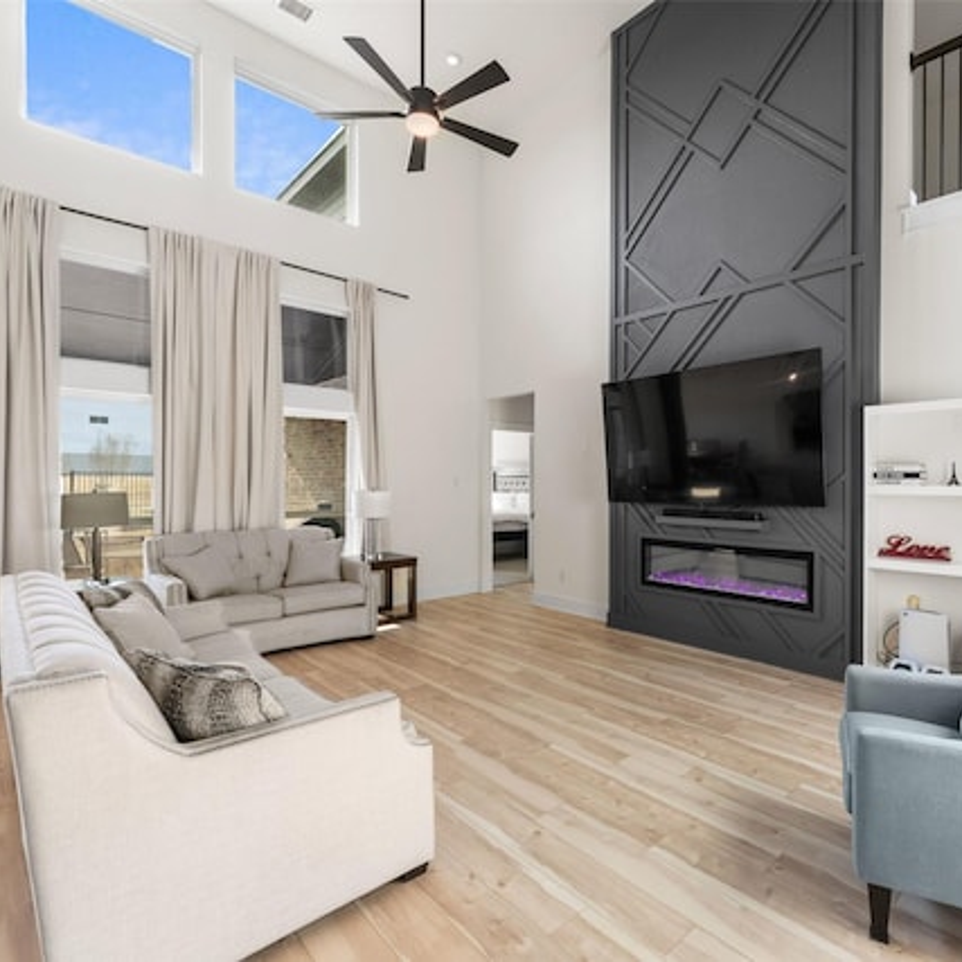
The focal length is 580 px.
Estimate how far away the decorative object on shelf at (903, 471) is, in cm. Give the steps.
Edges: (871, 473), (927, 472)
Physical size: about 35.4 cm
Size in the image = sqrt((927 - 871)^2 + (473 - 472)^2) = 56 px
Depth = focal length * physical size / size in the image = 580 * 35.4 / 56 = 366.6 cm
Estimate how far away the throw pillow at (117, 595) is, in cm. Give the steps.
Edges: (78, 596), (156, 596)
Physical size: about 36.8 cm
Size in the image = 156 - 78 = 78 px
Depth = focal length * physical size / size in the image = 580 * 36.8 / 78 = 273.6 cm
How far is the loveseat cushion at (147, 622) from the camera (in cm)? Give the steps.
Edges: (94, 610), (189, 655)
Physical size: about 43.3 cm
Size in the image = sqrt((189 - 94)^2 + (655 - 610)^2) = 105 px
Depth = focal length * physical size / size in the image = 580 * 43.3 / 105 = 239.2 cm
